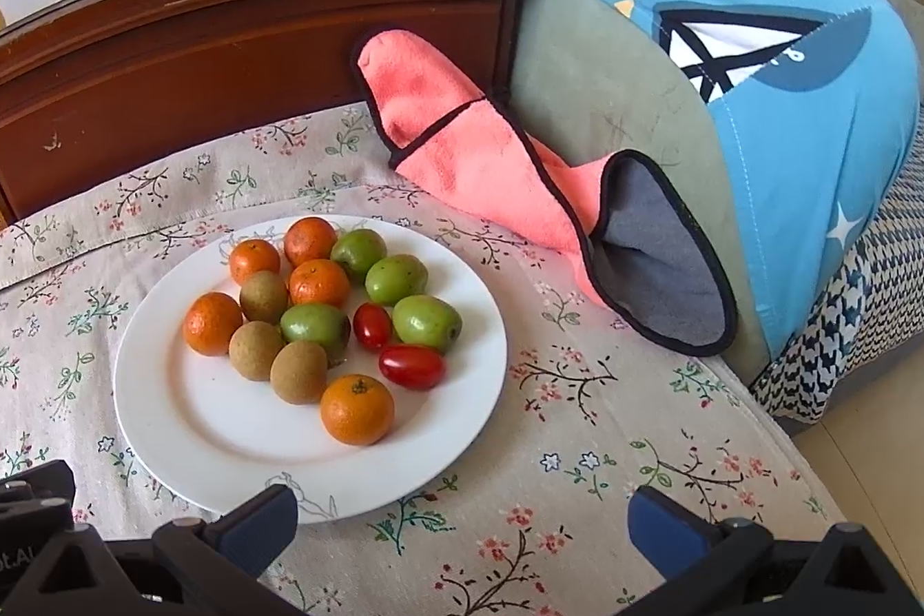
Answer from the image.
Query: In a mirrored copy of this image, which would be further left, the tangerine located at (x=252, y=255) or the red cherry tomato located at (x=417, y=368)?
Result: the red cherry tomato
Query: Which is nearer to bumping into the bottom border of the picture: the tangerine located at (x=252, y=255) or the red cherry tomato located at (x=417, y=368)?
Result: the red cherry tomato
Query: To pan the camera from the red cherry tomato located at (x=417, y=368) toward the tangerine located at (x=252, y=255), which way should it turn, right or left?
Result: left
